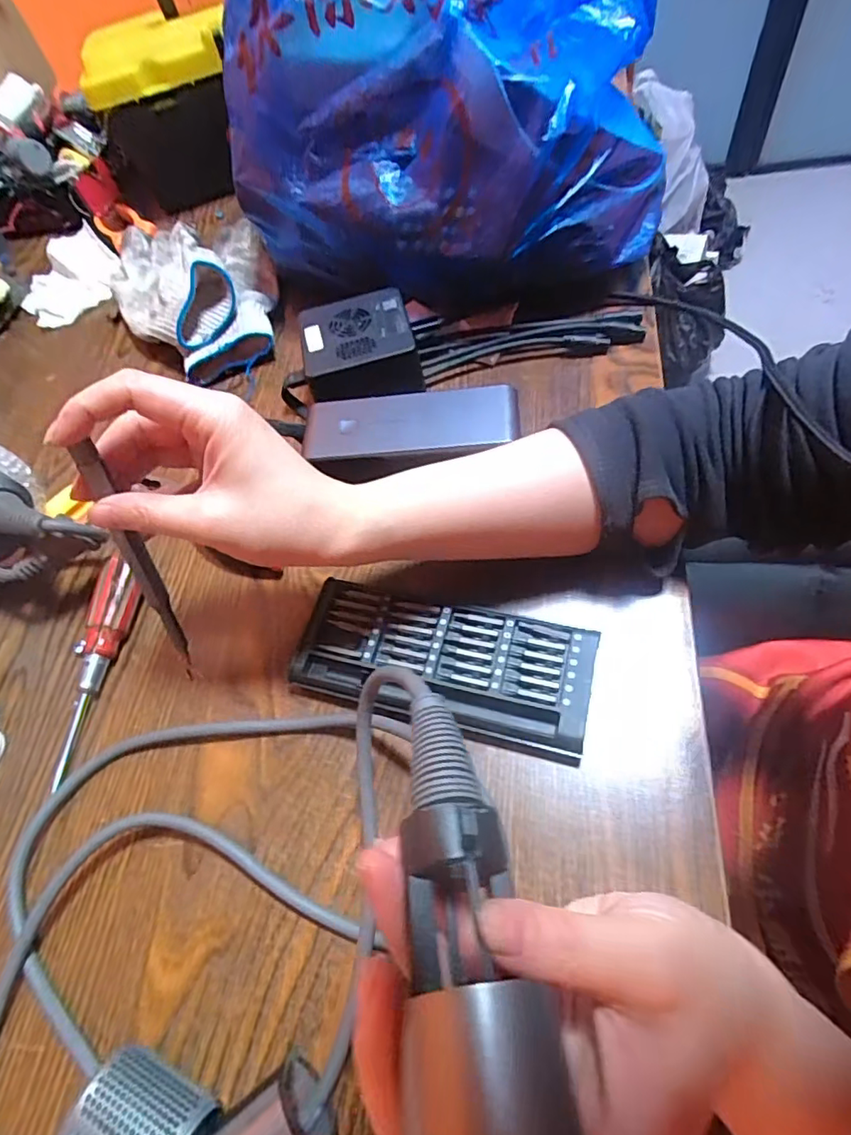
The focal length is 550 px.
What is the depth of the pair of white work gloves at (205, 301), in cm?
47.5
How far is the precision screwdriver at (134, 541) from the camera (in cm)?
27.3
